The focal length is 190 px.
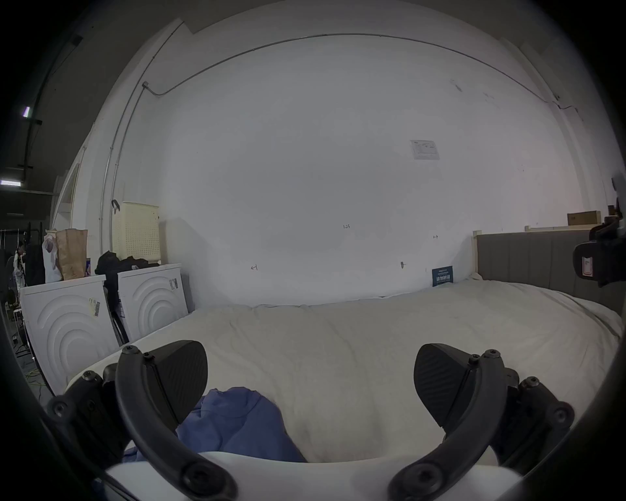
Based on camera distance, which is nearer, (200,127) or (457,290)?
(457,290)

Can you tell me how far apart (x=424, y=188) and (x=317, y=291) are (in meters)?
1.00

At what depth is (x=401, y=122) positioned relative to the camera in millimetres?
1059

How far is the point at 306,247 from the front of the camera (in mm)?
1168

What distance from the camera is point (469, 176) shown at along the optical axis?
39.86 inches

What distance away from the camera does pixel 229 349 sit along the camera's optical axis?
1.885ft

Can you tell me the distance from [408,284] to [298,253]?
2.461 feet

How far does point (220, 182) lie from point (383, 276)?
1338 mm

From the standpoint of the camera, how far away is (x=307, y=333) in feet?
2.29

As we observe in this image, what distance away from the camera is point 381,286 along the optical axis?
1120mm

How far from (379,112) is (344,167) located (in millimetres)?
572

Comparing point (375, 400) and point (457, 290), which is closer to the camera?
point (375, 400)

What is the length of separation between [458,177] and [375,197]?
2.356 ft

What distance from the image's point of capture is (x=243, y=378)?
0.42 meters

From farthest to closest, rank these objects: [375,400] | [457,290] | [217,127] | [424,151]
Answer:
[217,127] → [424,151] → [457,290] → [375,400]

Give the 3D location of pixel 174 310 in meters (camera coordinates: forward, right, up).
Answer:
(1.027, -0.973, -0.413)

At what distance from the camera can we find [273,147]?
3.840ft

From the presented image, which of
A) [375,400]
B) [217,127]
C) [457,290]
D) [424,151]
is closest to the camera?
[375,400]

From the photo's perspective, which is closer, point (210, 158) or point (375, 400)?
point (375, 400)

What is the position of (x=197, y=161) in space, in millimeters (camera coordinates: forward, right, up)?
(1250, -980, 762)

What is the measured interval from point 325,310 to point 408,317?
17.07 inches

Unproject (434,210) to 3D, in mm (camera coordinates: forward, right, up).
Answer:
(1066, 816, 279)

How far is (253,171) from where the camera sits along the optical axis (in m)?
1.19
